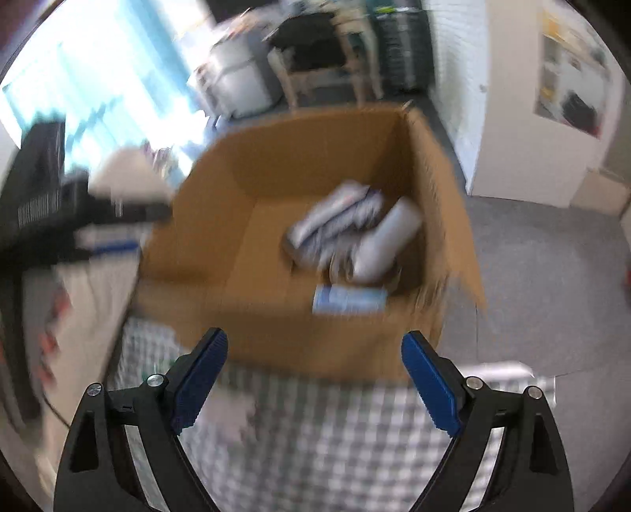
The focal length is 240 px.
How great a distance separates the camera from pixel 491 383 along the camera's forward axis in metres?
0.191

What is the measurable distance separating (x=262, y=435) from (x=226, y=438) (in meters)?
0.045

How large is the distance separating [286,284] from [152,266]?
0.542 feet

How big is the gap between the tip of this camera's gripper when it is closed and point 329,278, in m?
0.162

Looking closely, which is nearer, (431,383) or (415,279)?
(431,383)

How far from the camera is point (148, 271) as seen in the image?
0.207m

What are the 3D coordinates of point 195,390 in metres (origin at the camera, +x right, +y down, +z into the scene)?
(-0.044, 0.047, 0.070)

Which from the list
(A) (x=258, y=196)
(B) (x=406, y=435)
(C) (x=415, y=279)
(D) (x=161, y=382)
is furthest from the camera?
(A) (x=258, y=196)

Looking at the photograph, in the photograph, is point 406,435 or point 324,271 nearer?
point 406,435

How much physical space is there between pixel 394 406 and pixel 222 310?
0.611ft

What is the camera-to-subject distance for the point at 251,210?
381 mm

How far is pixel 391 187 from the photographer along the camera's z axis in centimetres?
33.2

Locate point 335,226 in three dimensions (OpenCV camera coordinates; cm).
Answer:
(2.3, -4.5, 30.2)

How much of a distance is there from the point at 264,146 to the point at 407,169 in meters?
0.207

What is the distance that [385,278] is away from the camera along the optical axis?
10.65 inches

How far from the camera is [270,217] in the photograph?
369 mm

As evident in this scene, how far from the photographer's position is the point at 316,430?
0.652 ft

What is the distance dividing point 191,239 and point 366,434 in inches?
11.49

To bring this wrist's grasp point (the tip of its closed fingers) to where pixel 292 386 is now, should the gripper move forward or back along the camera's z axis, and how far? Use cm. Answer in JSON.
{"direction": "forward", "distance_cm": 9.6}

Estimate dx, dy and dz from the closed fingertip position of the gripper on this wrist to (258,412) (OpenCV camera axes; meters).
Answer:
(-0.063, 0.123, 0.084)

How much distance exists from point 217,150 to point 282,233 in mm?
162

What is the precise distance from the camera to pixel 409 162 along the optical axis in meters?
0.292

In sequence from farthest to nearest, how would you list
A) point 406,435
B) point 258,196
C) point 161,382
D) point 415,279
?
1. point 258,196
2. point 415,279
3. point 406,435
4. point 161,382

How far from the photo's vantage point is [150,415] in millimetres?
46

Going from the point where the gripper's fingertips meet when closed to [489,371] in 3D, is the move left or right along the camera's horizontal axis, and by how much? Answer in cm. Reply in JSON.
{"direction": "right", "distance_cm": 19.1}

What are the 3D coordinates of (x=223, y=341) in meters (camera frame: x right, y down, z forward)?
(-0.044, 0.037, 0.102)

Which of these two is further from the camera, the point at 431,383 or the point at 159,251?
the point at 159,251
